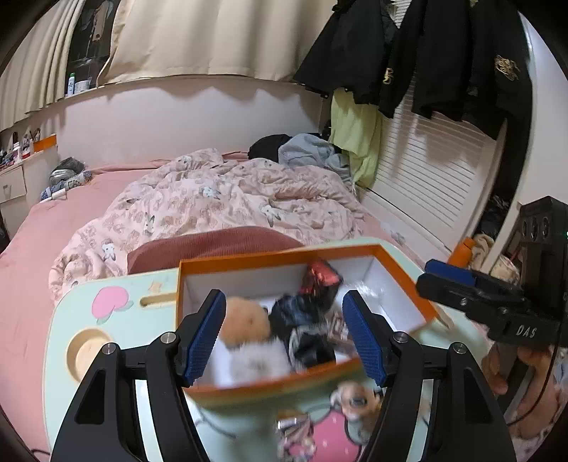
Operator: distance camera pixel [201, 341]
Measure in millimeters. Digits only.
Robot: 75
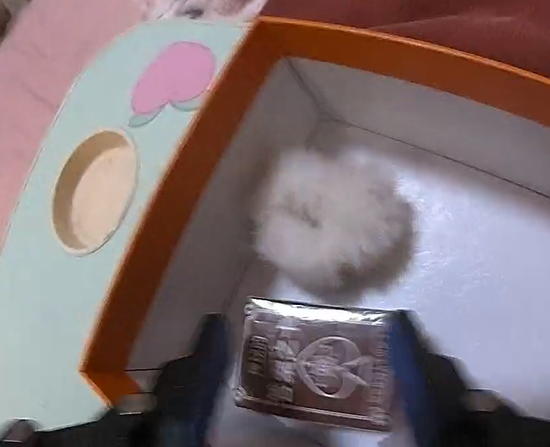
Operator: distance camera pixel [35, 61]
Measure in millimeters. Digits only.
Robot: 638
